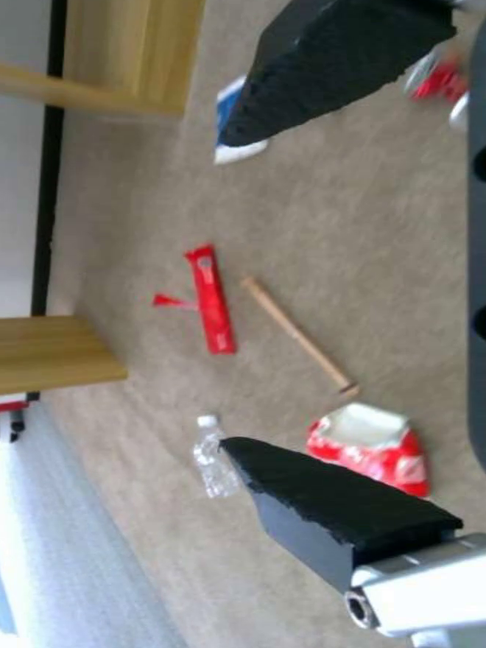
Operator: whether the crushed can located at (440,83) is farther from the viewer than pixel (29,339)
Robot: No
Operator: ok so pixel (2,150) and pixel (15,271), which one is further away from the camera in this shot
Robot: pixel (15,271)
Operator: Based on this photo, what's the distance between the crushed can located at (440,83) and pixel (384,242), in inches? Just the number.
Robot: 7.2
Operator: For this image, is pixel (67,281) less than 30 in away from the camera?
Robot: No
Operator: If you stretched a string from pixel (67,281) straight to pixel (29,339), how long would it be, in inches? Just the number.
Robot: 11.4
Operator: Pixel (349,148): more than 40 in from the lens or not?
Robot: No
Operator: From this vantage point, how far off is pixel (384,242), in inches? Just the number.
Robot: 19.0
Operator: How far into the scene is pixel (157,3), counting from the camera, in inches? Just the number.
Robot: 24.9
